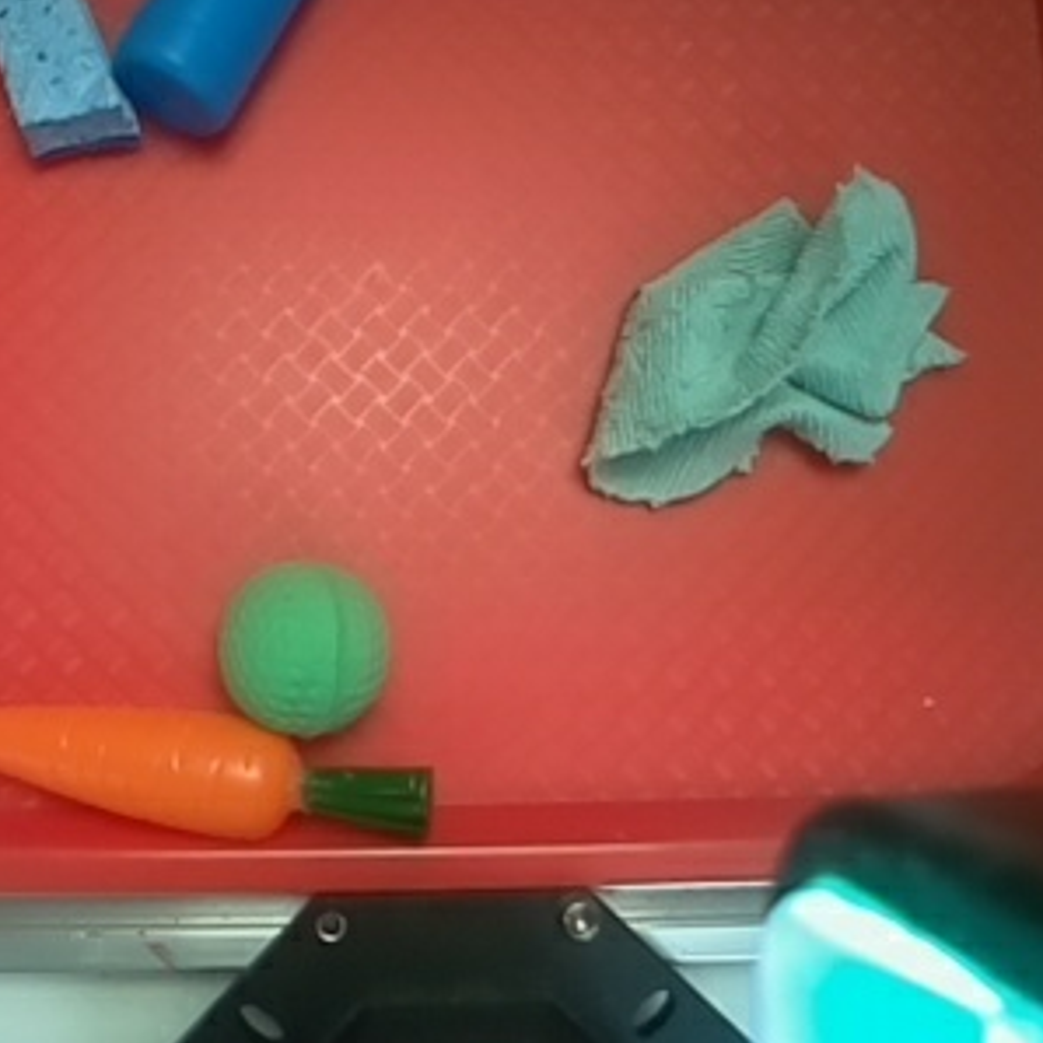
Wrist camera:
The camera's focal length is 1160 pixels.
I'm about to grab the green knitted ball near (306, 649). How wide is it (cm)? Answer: Something like 4.0 cm.
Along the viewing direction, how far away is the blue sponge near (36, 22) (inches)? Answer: Roughly 11.4 in.
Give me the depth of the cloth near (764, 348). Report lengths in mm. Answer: Maybe 282 mm.
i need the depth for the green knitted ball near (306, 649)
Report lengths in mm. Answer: About 266 mm.
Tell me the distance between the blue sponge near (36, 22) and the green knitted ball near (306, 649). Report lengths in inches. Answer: I get 6.8 in.
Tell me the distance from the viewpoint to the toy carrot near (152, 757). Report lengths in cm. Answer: Approximately 27.2 cm.
